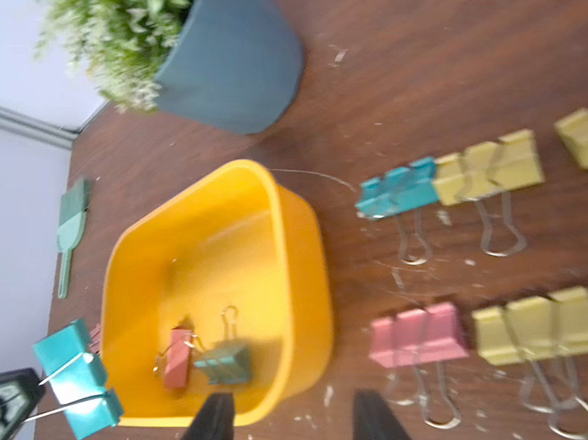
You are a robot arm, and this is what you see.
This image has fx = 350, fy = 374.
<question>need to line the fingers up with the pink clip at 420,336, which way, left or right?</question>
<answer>right</answer>
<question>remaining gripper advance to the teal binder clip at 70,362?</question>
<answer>around 0.06 m</answer>
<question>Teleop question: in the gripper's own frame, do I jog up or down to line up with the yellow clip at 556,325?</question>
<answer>down</answer>
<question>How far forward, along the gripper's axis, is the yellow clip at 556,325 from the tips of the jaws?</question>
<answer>around 0.07 m</answer>
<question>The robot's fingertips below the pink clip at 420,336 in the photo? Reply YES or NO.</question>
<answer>YES</answer>
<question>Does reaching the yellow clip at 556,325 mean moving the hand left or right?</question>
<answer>right</answer>
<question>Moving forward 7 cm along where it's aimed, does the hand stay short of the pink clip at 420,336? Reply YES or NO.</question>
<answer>YES</answer>
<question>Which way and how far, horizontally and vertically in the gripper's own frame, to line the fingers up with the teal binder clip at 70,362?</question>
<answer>0.10 m left; 0.05 m down</answer>
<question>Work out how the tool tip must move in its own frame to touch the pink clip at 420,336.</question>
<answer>0.08 m right; 0.06 m down; 0.09 m forward</answer>
